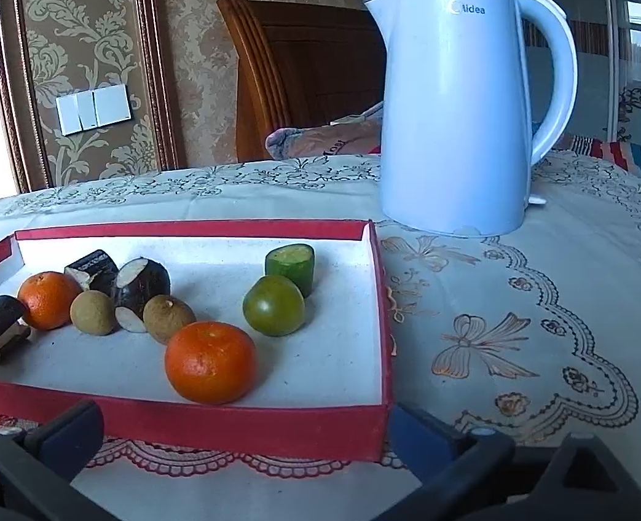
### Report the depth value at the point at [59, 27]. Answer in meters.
The camera is separated from the point at [59, 27] by 0.791 m.

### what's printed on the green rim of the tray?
the rim is red, not green, and no print is visible on it

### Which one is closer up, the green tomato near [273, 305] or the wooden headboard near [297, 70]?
Looking at the green tomato near [273, 305] and the wooden headboard near [297, 70], the camera sits closer to the green tomato.

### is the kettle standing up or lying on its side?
standing upright

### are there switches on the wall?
Yes, there's a white switch panel on the patterned wall at the upper left.

